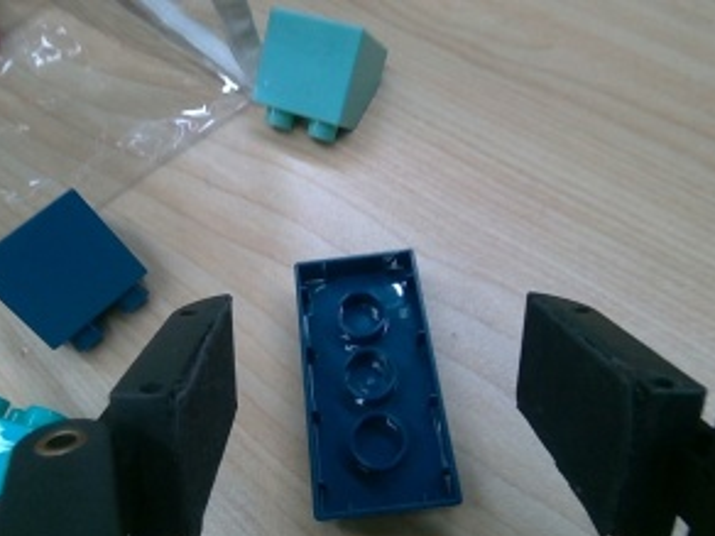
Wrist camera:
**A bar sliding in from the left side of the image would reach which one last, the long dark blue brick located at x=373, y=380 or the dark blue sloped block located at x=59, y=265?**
the long dark blue brick

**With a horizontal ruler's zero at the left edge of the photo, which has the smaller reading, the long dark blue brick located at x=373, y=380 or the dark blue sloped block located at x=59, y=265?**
the dark blue sloped block

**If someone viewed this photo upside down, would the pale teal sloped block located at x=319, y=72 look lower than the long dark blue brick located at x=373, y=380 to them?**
yes

